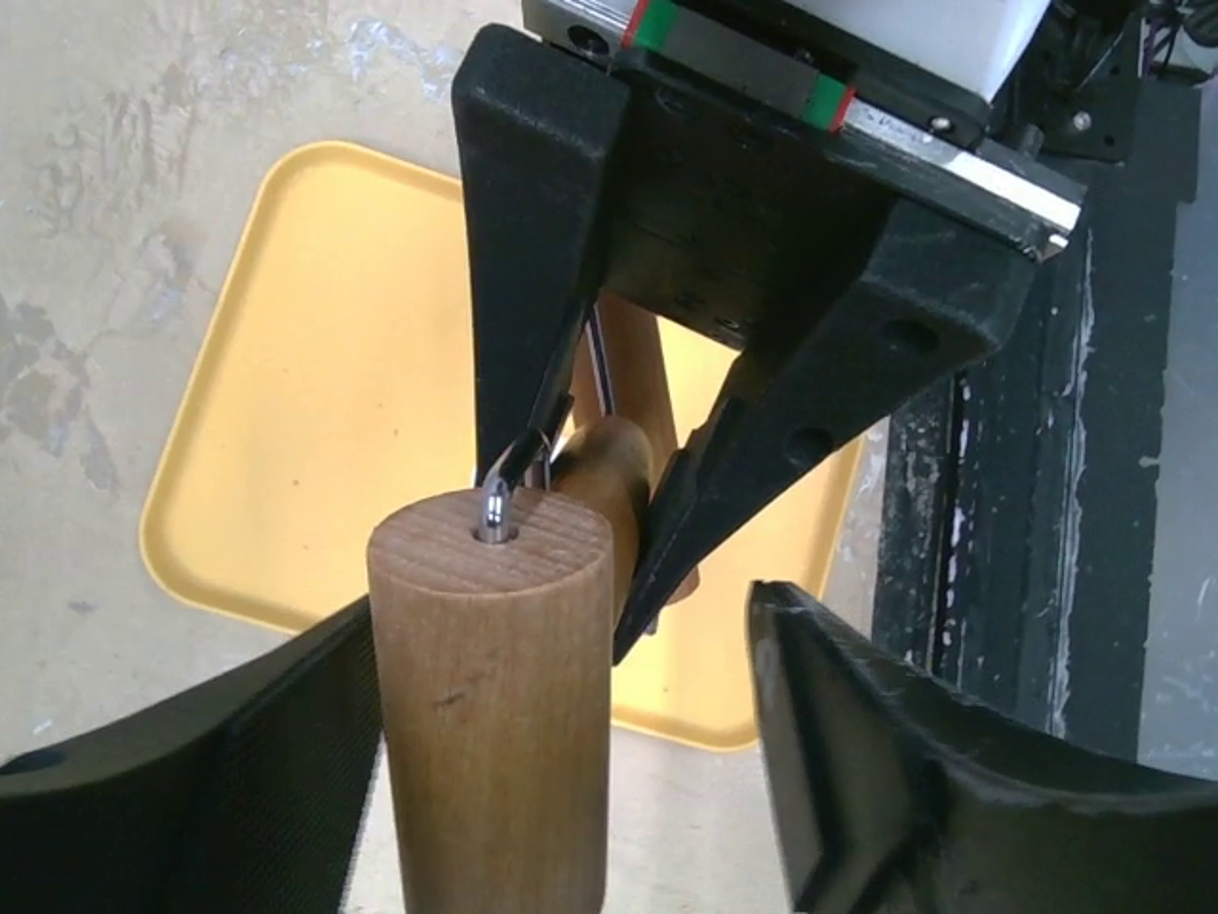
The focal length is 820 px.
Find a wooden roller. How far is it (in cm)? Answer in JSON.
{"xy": [495, 614], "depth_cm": 8.7}
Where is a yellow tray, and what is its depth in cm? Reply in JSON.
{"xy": [322, 433], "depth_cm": 37.8}
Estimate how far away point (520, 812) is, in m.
0.096
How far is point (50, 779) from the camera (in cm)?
6.5
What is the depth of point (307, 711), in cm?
10.5
